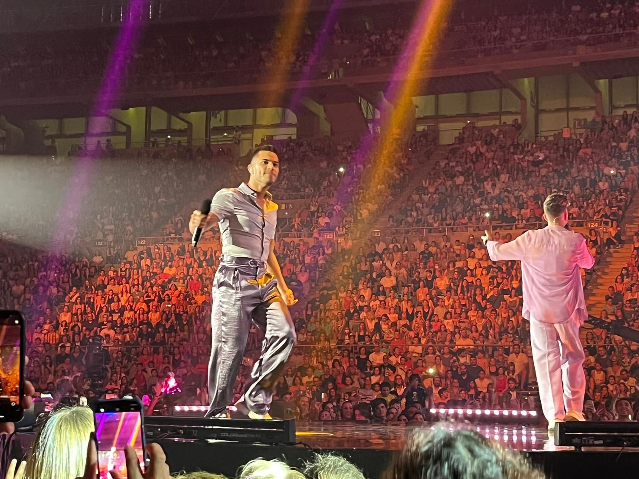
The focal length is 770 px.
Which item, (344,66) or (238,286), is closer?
(238,286)

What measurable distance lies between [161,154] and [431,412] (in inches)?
265

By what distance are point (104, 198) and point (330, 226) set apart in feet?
13.5

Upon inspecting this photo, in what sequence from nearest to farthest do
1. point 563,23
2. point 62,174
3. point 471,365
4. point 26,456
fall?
point 26,456 → point 471,365 → point 563,23 → point 62,174

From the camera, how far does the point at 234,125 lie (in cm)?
1312

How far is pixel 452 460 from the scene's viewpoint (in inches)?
33.7

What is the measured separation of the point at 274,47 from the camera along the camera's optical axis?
12.7m

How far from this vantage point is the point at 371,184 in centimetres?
1116

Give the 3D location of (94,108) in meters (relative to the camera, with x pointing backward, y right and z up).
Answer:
(-13.52, -3.96, 2.30)

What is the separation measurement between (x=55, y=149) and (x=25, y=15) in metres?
2.45

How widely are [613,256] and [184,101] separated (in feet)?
24.3

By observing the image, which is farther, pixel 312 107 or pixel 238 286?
pixel 312 107

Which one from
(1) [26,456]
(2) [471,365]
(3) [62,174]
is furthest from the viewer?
(3) [62,174]

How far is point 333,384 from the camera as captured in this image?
30.5 ft

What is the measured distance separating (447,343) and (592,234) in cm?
227

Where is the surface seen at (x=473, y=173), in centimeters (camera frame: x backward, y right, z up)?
(-1090, 218, 93)

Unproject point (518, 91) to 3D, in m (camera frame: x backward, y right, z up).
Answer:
(-11.95, 3.09, 2.30)

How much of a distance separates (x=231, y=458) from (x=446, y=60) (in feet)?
27.8

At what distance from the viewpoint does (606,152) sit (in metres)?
10.4

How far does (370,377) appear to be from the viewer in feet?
30.7

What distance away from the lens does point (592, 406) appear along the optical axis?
8.02m

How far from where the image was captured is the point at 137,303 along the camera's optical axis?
11.1 metres
